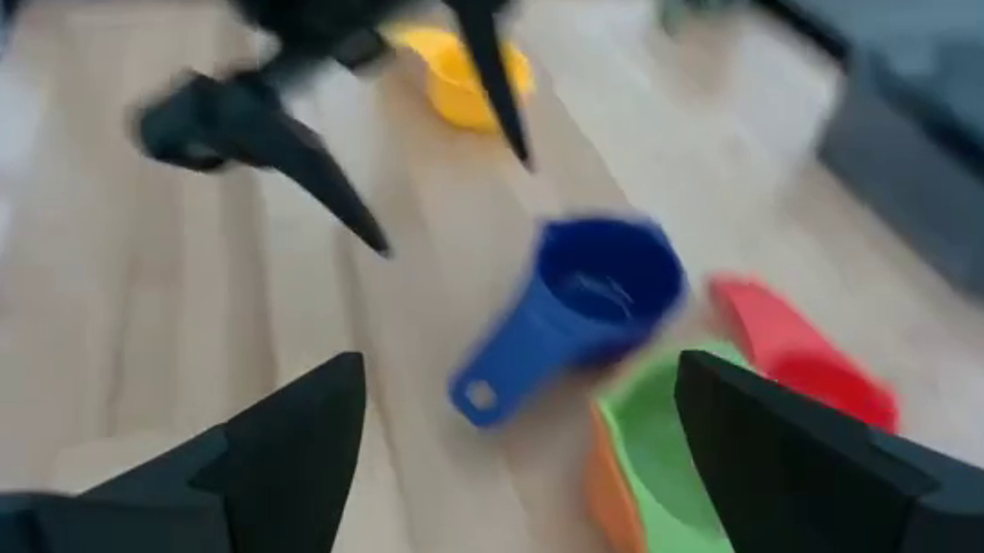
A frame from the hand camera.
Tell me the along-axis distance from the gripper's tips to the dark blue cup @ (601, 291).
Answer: 0.199 meters
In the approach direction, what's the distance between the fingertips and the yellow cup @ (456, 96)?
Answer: 0.325 meters
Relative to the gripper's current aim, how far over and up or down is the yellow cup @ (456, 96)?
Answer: left by 0.017 meters, then up by 0.028 meters
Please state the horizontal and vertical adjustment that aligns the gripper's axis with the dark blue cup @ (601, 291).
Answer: right by 0.063 meters, then down by 0.065 meters
